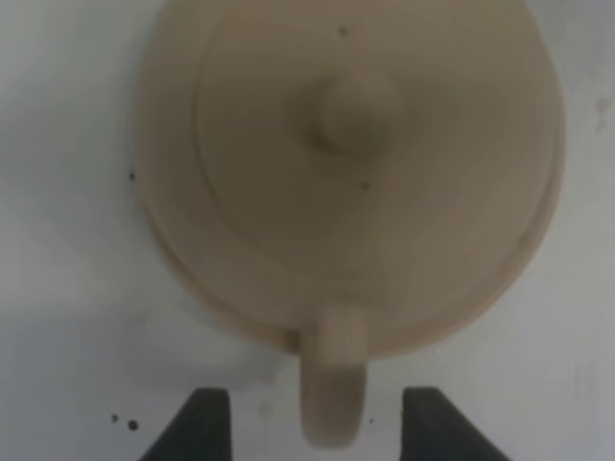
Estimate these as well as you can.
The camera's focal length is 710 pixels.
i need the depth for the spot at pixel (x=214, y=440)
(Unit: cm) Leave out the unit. 10.1
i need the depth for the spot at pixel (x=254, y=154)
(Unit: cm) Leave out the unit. 16.1
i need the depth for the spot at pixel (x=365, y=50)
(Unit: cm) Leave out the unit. 16.0
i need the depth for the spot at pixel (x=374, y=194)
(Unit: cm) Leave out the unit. 16.1
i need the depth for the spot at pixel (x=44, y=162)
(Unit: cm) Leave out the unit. 18.9
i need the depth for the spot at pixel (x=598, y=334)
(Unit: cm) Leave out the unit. 19.2
